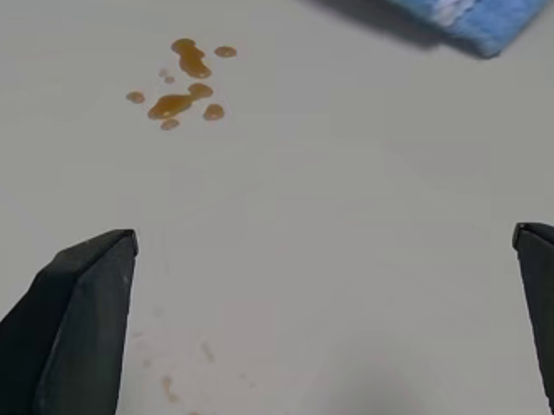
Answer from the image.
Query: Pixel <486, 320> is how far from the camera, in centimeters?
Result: 21.2
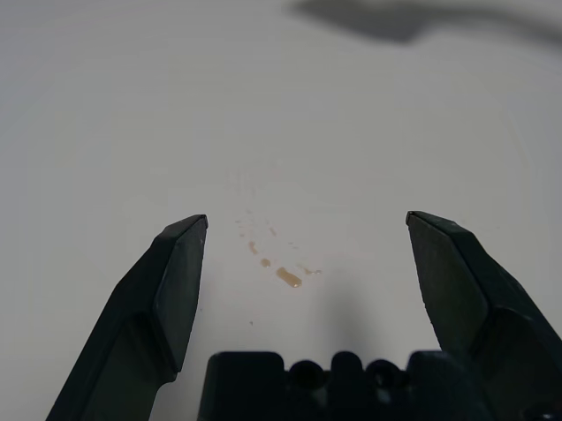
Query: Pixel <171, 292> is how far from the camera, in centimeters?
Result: 9.0
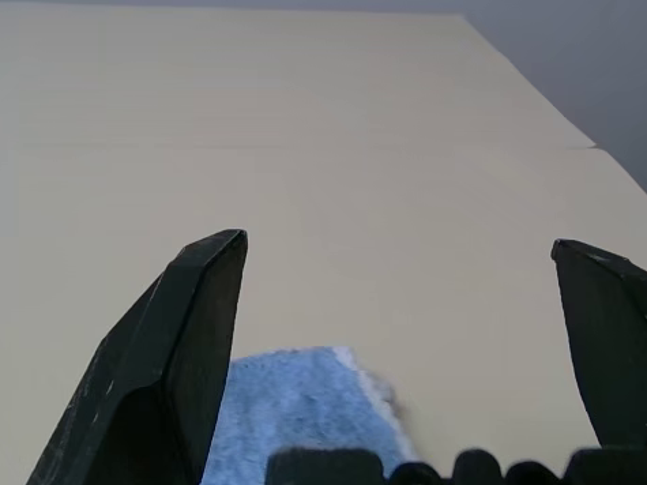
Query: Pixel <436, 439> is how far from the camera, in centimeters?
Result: 22.2
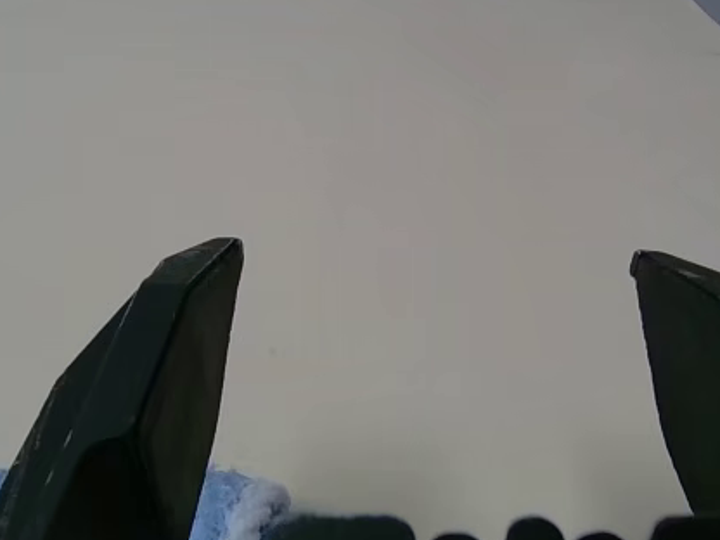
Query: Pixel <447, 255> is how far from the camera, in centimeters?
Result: 26.0
